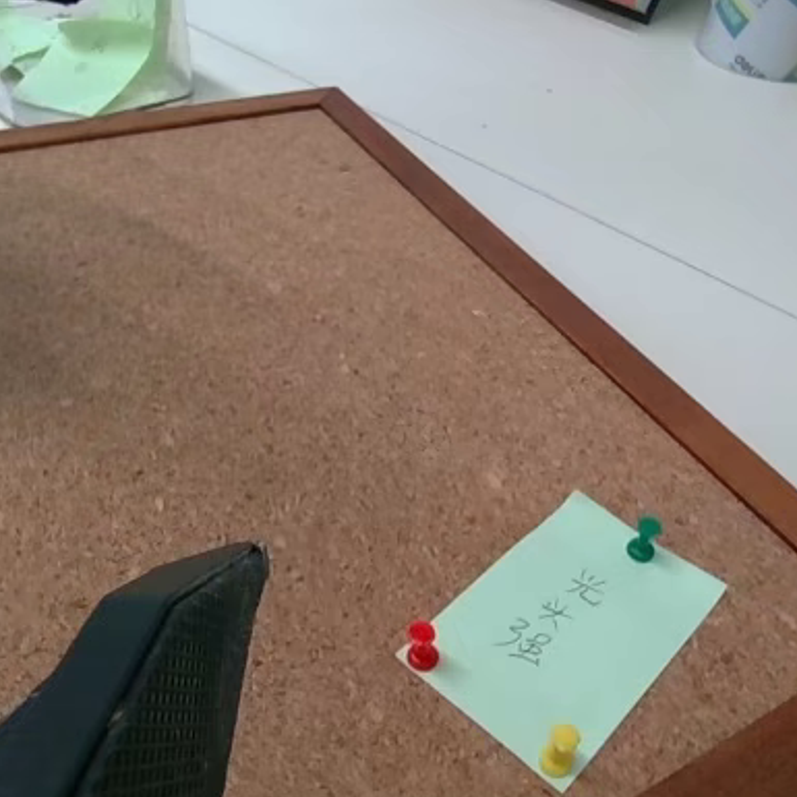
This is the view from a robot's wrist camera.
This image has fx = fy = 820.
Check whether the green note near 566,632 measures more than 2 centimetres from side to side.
Yes.

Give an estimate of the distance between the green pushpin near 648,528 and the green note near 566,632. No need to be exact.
I get 4 centimetres.

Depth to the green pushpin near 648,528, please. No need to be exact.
It's roughly 22 centimetres from the lens.

